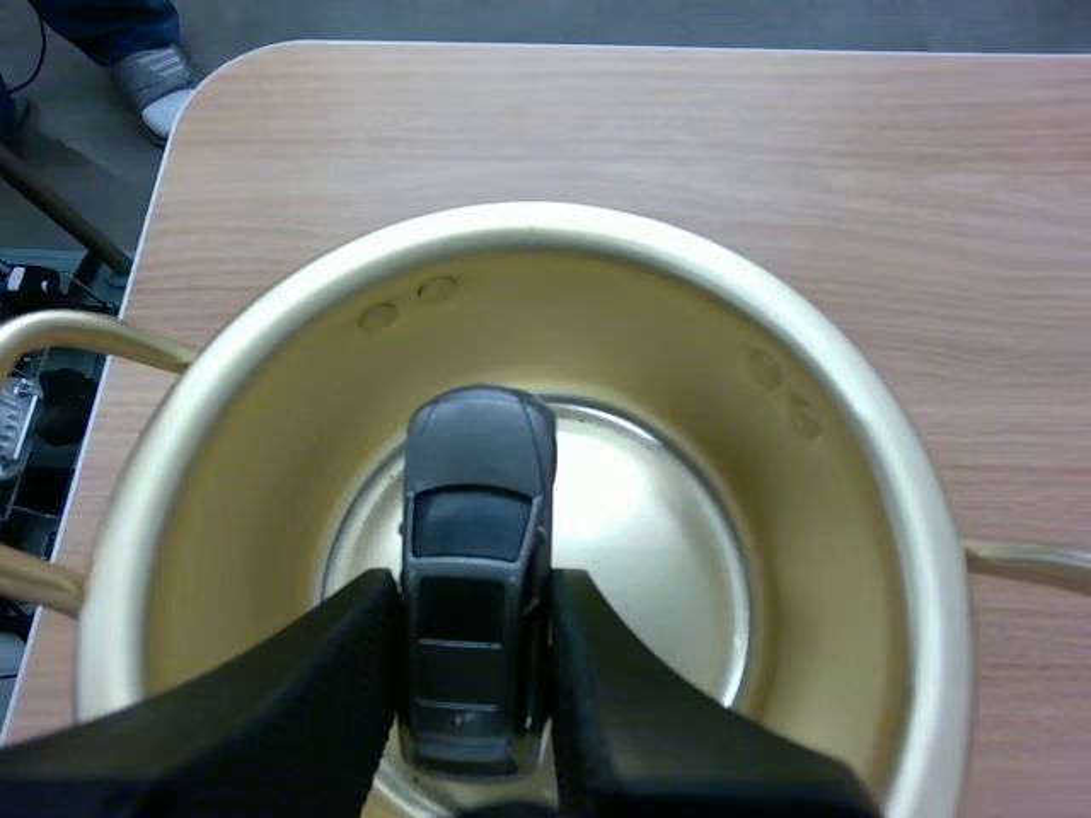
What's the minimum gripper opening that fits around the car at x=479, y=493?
23mm
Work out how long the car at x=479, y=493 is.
65mm
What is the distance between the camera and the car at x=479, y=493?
106mm
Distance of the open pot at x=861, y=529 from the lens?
132mm
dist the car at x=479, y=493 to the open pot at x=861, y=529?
79mm
